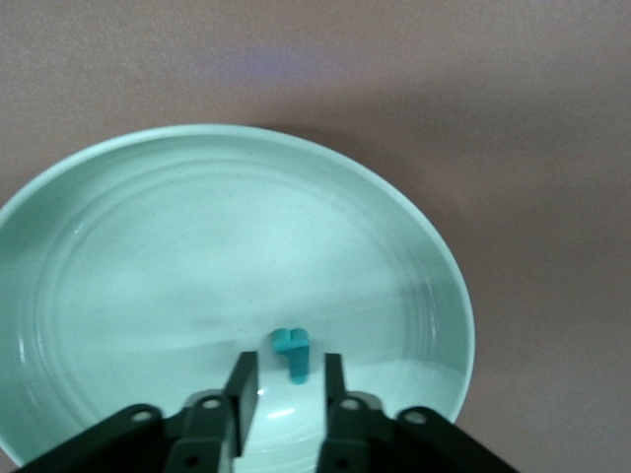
Operator: the depth at the point at (83, 195)? Give it in cm. Digits only.
Robot: 13.6
Operator: Which one's further back, the point at (448, 236) or the point at (133, 92)?
Robot: point at (448, 236)
Operator: Find the distance between the green plate located at (148, 247) and the camera. Give it in cm. Digits only.
Robot: 15.3
Operator: What is the depth value of the point at (525, 201)? Give it in cm. Digits only.
Robot: 15.9
Operator: Could you estimate how far the point at (345, 255) is from the camera? Give it in cm. Digits only.
Robot: 15.9
Operator: How far does the camera sit from the point at (90, 233)? Give it in cm. Digits only.
Robot: 14.6
